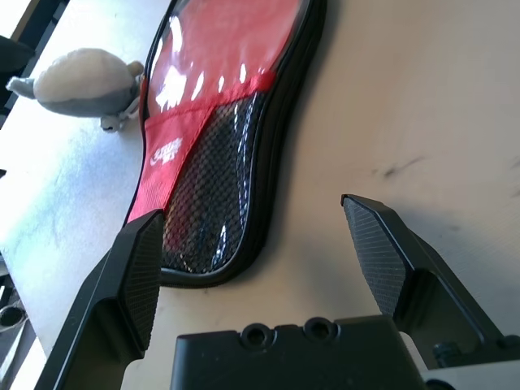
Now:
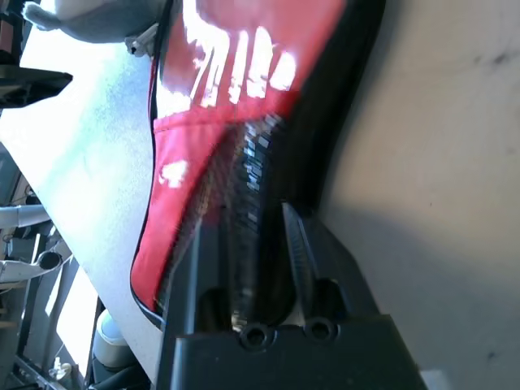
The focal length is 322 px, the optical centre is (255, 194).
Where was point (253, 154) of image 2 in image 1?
moved
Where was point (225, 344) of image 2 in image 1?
on the gripper
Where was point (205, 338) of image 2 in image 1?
on the gripper
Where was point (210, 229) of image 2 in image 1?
on the gripper
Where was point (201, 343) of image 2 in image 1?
on the gripper
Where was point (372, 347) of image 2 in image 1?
on the gripper
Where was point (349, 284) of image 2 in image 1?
on the gripper
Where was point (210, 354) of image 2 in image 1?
on the gripper
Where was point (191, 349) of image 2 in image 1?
on the gripper
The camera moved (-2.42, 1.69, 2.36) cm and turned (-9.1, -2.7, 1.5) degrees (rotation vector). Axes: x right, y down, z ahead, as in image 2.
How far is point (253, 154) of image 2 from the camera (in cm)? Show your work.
Same point in image 1: it moved, so can't triangulate
Depth by eye ≈ 13.3 cm
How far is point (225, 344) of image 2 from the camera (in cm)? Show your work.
Same point in image 1: it moves with the camera, so can't triangulate
Depth by eye ≈ 6.3 cm
